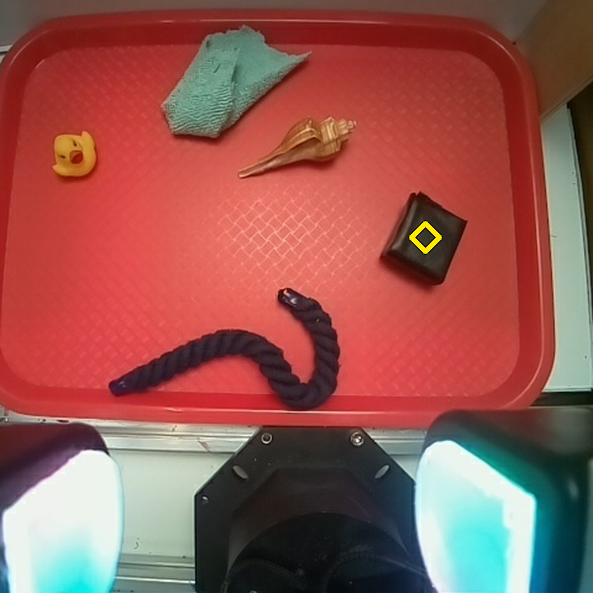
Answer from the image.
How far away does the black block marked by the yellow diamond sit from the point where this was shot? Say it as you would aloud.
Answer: two hundred seventy-five millimetres
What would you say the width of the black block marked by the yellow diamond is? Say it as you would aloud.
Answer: forty-four millimetres
